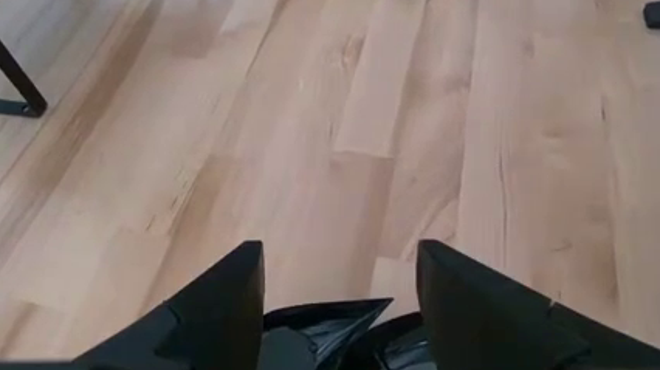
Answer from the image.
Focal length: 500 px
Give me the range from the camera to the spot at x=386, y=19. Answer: 45.4 centimetres
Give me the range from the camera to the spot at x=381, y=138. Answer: 37.5 centimetres
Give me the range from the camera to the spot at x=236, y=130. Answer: 39.2 centimetres
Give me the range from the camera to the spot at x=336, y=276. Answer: 31.5 centimetres
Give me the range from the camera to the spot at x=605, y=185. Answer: 33.8 centimetres
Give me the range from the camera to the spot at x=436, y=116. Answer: 38.4 centimetres
